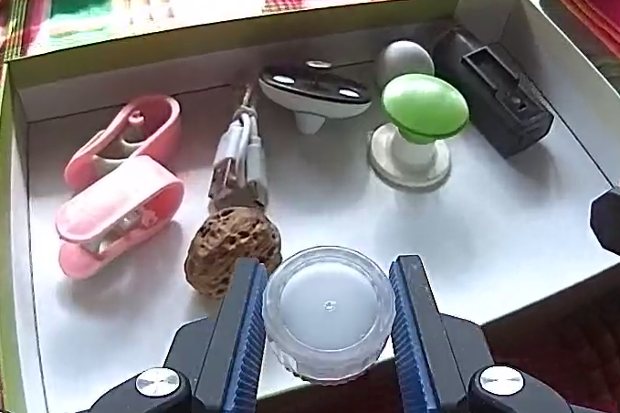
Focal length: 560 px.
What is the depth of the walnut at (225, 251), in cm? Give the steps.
Actual span ≈ 3.1 cm
Opposite edges: (185, 273), (274, 226)
Span in pixels = sqrt((274 - 185)^2 + (273 - 226)^2) = 101 px
Distance = focal length * actual span / span in pixels = 560 * 3.1 / 101 = 17.2 cm
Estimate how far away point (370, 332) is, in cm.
10.6
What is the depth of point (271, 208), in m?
0.204
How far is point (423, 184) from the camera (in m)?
0.217
